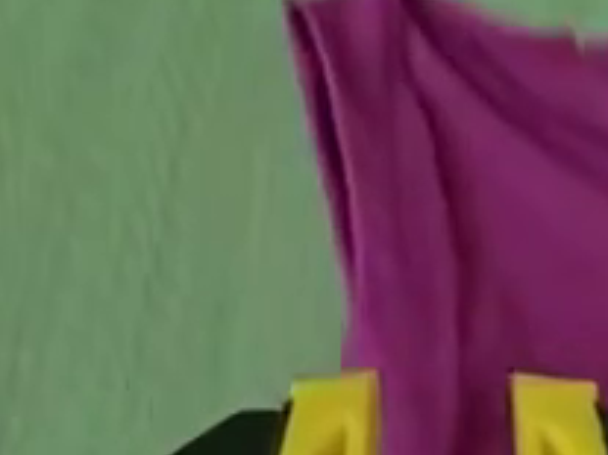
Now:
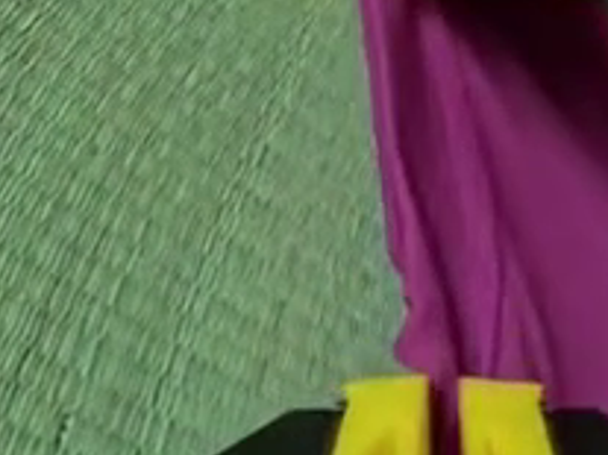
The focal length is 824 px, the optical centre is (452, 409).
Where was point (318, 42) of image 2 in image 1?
[251, 294]
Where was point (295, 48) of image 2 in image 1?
[230, 317]
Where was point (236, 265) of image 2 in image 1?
out of view
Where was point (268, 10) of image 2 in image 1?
[194, 289]
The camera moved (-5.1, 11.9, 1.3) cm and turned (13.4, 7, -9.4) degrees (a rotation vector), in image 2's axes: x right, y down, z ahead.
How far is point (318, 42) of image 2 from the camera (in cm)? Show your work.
Same point in image 1: (251, 294)
Lens distortion: too large to triangulate
Estimated depth ≈ 22.9 cm
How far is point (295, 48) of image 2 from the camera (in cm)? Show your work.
Same point in image 1: (230, 317)
Lens distortion: too large to triangulate
Estimated depth ≈ 22.2 cm
